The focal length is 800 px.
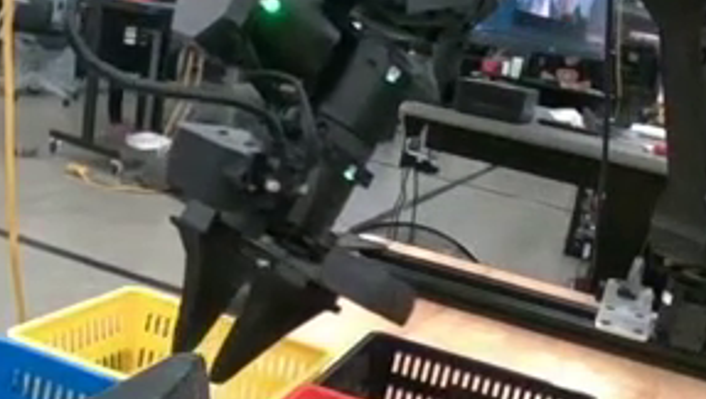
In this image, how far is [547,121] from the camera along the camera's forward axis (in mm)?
1302

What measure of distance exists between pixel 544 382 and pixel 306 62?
0.250m

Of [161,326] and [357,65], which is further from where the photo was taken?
[161,326]

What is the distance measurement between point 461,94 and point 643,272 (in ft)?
1.639

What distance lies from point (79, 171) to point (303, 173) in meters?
3.793

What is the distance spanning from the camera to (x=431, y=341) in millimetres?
682

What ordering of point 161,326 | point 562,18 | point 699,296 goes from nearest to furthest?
point 161,326 < point 699,296 < point 562,18

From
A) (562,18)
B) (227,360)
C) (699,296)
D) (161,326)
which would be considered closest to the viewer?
(227,360)

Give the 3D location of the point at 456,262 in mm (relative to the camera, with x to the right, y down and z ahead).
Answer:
(118, 71, 898)

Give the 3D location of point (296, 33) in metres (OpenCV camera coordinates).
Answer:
(-0.028, -0.083, 0.406)

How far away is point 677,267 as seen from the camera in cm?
71.8

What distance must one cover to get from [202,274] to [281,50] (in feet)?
0.430

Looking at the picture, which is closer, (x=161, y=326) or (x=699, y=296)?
(x=161, y=326)

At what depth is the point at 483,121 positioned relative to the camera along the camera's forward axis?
3.959ft

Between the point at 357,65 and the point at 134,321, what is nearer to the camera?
the point at 357,65

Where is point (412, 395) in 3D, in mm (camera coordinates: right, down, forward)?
(40, 130, 523)

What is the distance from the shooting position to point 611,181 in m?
1.075

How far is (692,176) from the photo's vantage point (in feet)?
2.182

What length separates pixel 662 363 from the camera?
2.326ft

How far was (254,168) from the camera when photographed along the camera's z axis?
0.384m

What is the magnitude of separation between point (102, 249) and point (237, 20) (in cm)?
276.1

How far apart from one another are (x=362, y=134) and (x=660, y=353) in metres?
0.430

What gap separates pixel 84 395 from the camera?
15.99 inches
